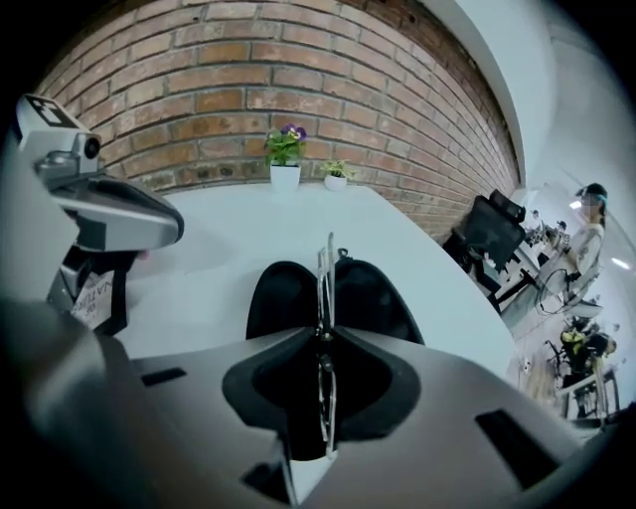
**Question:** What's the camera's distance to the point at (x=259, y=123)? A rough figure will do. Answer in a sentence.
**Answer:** The camera sees the point at (x=259, y=123) at a depth of 279 mm.

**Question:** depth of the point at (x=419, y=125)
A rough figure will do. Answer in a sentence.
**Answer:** The range from the camera to the point at (x=419, y=125) is 384 mm.

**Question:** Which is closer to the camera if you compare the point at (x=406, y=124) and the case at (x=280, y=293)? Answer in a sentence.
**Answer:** Of the point at (x=406, y=124) and the case at (x=280, y=293), nearest the camera position is the case at (x=280, y=293).

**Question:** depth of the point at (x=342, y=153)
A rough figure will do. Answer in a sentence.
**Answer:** The point at (x=342, y=153) sits 402 mm from the camera.

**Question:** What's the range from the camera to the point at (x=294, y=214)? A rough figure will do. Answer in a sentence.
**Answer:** The estimated depth of the point at (x=294, y=214) from the camera is 290 mm.

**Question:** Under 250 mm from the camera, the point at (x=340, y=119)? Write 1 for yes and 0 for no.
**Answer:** 0

